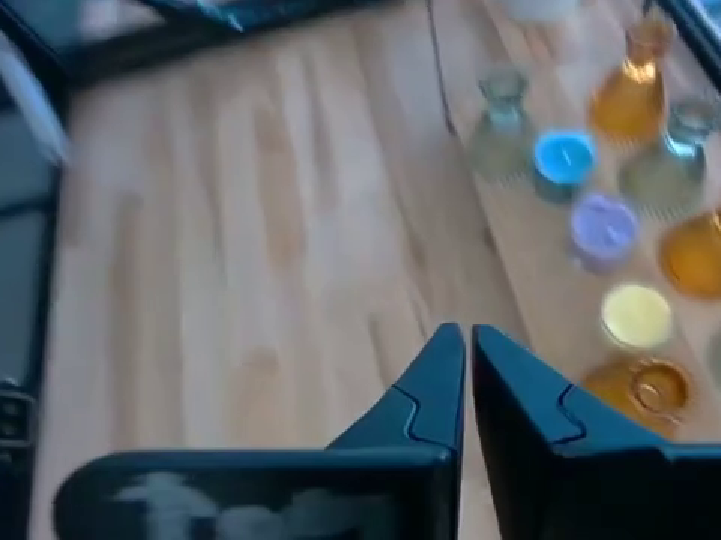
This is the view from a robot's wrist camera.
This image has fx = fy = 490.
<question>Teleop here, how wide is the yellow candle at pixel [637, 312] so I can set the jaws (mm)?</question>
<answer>48</answer>
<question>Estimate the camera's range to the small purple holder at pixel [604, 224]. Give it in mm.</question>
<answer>373</answer>
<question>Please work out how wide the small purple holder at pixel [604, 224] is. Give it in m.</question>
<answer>0.048</answer>
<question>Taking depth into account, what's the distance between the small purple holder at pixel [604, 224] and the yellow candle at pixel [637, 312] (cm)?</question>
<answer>7.1</answer>
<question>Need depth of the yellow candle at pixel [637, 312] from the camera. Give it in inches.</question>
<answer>13.8</answer>
